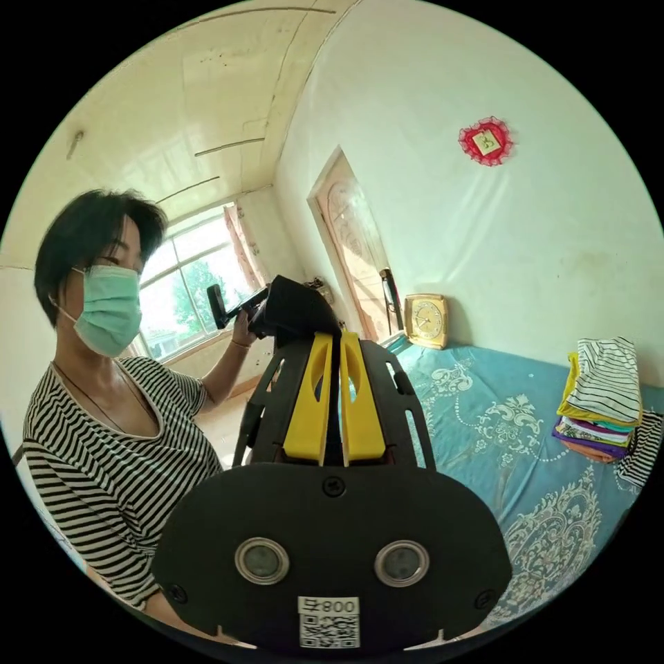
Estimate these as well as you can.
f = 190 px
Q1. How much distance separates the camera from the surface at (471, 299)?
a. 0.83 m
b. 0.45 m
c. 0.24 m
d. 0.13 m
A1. a

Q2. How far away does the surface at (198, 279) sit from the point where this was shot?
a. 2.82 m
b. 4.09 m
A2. a

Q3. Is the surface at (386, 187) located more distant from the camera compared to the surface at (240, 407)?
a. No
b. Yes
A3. a

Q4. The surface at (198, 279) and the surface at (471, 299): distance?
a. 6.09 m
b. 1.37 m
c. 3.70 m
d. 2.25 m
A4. c

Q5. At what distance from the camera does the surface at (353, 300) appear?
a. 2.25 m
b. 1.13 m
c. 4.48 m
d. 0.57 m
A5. a

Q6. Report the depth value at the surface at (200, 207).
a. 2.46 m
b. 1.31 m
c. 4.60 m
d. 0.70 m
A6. a

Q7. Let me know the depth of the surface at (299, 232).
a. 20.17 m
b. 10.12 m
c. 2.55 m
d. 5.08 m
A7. c

